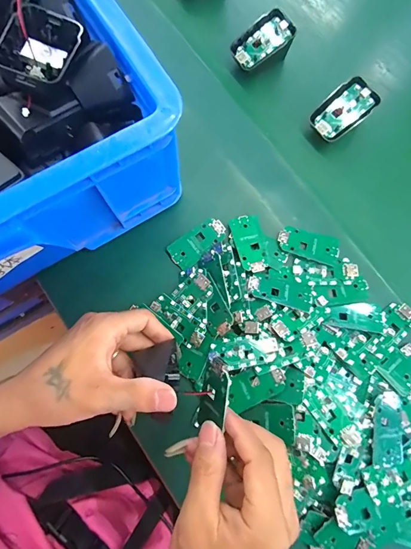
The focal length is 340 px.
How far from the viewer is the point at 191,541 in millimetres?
211

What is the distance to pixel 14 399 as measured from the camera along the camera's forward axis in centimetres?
23.8

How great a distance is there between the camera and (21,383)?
0.802ft

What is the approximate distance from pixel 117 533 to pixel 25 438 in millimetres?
148

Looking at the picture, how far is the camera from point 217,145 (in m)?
0.419

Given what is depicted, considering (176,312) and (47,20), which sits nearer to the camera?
(47,20)

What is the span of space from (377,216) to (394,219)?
0.107 feet

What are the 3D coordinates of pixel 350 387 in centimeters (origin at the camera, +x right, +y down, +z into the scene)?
(13.6, 10.6, 31.9)

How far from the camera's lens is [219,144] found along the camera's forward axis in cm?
41.8

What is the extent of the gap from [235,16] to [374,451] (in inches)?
21.01

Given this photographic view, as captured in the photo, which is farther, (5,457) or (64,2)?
(5,457)

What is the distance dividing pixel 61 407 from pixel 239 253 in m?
0.209

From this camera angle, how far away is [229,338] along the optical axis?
0.333m

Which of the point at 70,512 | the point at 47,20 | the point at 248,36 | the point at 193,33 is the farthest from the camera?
the point at 193,33

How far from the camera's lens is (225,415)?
239 mm

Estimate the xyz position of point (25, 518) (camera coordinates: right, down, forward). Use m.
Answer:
(-0.179, 0.243, 0.338)

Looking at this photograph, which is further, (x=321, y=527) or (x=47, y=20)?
(x=321, y=527)

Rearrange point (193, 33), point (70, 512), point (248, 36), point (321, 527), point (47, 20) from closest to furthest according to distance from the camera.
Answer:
point (47, 20), point (321, 527), point (70, 512), point (248, 36), point (193, 33)

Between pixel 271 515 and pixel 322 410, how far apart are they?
12.1 cm

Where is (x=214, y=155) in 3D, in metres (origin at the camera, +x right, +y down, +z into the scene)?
(0.012, -0.148, 0.423)

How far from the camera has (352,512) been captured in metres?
0.292

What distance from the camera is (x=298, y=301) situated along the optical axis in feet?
1.095

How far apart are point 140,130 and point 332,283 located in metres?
0.235
